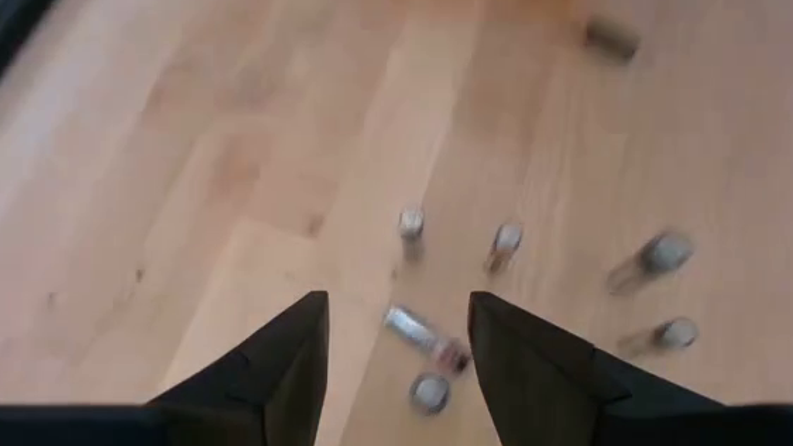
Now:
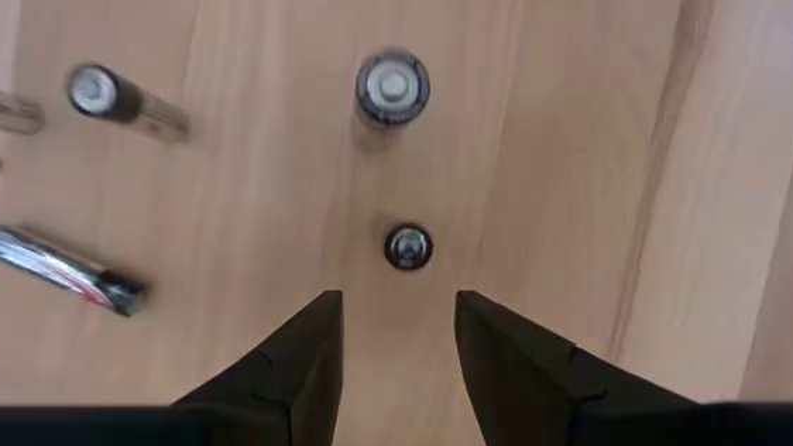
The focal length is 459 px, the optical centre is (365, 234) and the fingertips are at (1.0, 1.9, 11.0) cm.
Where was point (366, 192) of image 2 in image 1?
[615, 318]
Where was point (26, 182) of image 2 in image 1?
[408, 287]
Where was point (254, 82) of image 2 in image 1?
[546, 251]
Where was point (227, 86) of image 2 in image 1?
[530, 254]
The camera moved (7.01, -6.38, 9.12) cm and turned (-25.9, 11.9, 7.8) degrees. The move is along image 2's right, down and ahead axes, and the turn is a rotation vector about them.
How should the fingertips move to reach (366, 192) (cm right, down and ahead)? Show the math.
Same point in image 1: (615, 318)
Lens distortion: small
With the camera's turn undone = (615, 318) rotated by (25.9, -11.9, -7.8) degrees = (502, 81)
Parallax in x = 502 − 366 = 136 px
Pixels from centre = 502 − 365 = 137 px
Depth = (focal length × move right − pixels from centre × move ahead) / parallax = (459 × 7.01 − 137 × 9.12) / 136 = (3217.59 − 1249.44) / 136 = 1968.15 / 136 = 14.5 cm
Right of the camera = (x − centre x) × depth / focal length = (366 − 365) × 14.5 / 459 = 0.0 cm
Down from the camera = (y − centre y) × depth / focal length = (192 − 234) × 14.5 / 459 = -1.3 cm
Offset = (right, down, depth) − fingertips = (0.0, -1.3, 14.5) − (1.0, 1.9, 11.0) = (-1.0, -3.2, 3.5) cm
Between the fingers? no
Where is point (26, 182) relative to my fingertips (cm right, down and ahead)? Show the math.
Same point in image 1: (408, 287)
Lens distortion: small
With the camera's turn undone = (408, 287) rotated by (25.9, -11.9, -7.8) degrees = (303, 73)
Parallax in x = 303 − 26 = 277 px
Pixels from centre = 303 − 365 = -62 px
Depth = (focal length × move right − pixels from centre × move ahead) / parallax = (459 × 7.01 − (-62) × 9.12) / 277 = (3217.59 − (-565.44)) / 277 = 3783.03 / 277 = 13.7 cm
Right of the camera ≈ -10.3 cm
Down from the camera ≈ -1.6 cm
Offset = (right, down, depth) − fingertips = (-10.3, -1.6, 13.7) − (1.0, 1.9, 11.0) = (-11.3, -3.5, 2.7) cm
Between the fingers? no
